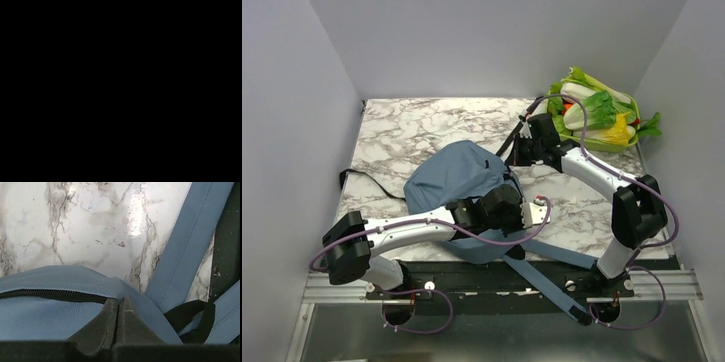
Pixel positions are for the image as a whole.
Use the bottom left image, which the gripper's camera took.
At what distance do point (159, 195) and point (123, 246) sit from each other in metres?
0.076

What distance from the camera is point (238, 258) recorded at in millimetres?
257

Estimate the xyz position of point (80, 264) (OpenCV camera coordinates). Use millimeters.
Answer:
(-49, -9, 295)

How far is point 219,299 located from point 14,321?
21.7cm

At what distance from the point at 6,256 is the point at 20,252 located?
22mm

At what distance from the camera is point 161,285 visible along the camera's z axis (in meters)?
0.264

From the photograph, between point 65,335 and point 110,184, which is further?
point 110,184

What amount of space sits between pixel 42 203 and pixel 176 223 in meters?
0.179

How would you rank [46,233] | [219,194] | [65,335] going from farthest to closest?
[46,233] → [219,194] → [65,335]

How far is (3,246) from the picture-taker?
0.320 m

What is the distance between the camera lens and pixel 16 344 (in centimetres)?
3.5

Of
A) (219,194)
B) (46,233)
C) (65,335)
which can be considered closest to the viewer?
(65,335)

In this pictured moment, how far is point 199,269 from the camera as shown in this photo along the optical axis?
10.43 inches

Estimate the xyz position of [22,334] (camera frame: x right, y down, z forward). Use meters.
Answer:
(-0.097, 0.062, 0.233)

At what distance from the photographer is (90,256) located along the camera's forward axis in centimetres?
29.3

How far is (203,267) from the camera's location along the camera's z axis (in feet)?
0.866

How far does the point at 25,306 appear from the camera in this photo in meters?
0.231

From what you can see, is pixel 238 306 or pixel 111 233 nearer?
pixel 238 306

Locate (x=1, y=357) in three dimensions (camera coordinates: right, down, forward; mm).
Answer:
(-17, 12, 34)

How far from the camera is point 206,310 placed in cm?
24.8

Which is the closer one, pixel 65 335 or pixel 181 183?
pixel 65 335

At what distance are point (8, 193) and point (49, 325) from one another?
0.206 metres

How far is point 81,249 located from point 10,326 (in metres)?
0.119
